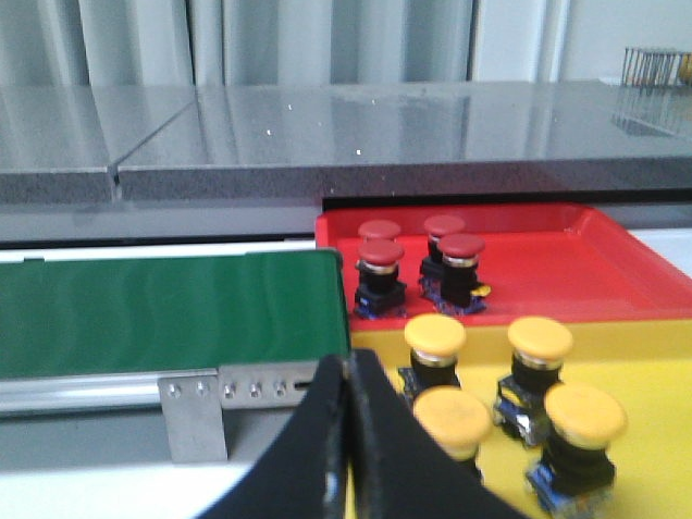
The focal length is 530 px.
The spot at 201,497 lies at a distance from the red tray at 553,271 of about 40 cm.
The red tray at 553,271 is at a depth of 55 cm.
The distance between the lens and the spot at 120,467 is 33 cm.
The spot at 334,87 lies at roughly 108 cm from the camera.
